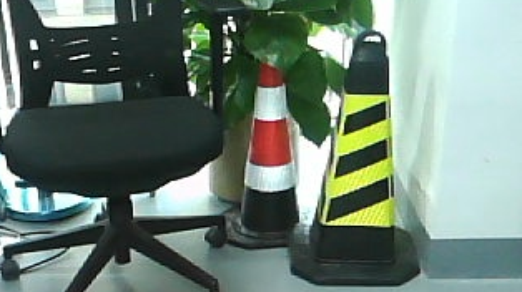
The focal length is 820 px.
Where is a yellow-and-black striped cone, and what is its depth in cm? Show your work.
Location: (354, 244)
Opposite edges: (354, 43), (354, 284)
Size in the image = 284 - 43 = 241 px
True size ~ 60.2 cm
Distance from the camera = focal length * true size / size in the image = 820 * 60.2 / 241 = 204.8 cm
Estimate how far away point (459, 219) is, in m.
2.046
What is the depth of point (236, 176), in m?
2.539
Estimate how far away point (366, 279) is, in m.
2.105
